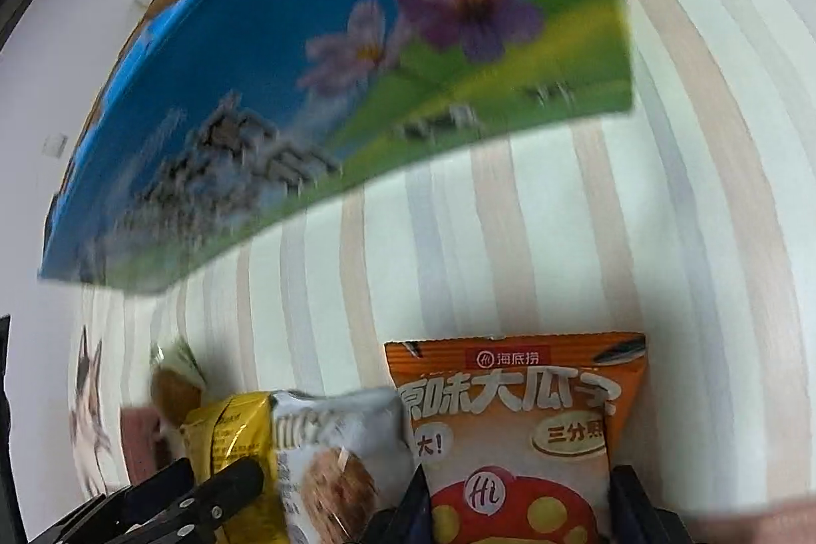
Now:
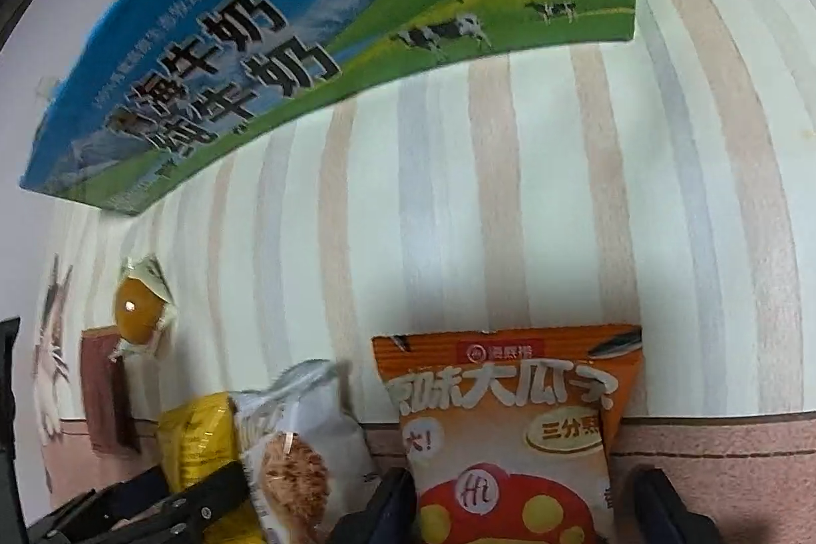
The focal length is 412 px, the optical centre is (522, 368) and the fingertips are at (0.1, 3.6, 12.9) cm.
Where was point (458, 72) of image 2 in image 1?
[460, 156]
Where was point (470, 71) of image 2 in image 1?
[471, 154]
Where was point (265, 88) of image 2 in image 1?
[270, 187]
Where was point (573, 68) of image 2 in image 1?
[573, 141]
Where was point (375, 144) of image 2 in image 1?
[388, 224]
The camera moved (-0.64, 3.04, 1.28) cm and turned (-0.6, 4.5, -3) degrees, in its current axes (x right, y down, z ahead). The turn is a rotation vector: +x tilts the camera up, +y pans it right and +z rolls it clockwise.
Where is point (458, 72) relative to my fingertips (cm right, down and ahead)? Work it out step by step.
Match in image 1: (460, 156)
Lens distortion: too large to triangulate
Depth ≈ 13.2 cm
Right of the camera ≈ -2.6 cm
Down from the camera ≈ -11.8 cm
From the fingertips = (right, down, depth) - fingertips = (-2.6, -11.8, 13.2) - (0.1, 3.6, 12.9) = (-2.7, -15.4, 0.3) cm
Would the fingertips close on that exact spot? no
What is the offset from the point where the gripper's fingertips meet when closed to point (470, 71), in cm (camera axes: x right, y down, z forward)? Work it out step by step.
Match in image 1: (471, 154)
Lens distortion: too large to triangulate
Depth ≈ 13.2 cm
Right of the camera ≈ -2.1 cm
Down from the camera ≈ -11.8 cm
From the fingertips = (right, down, depth) - fingertips = (-2.1, -11.8, 13.2) - (0.1, 3.6, 12.9) = (-2.2, -15.4, 0.3) cm
Would the fingertips close on that exact spot? no
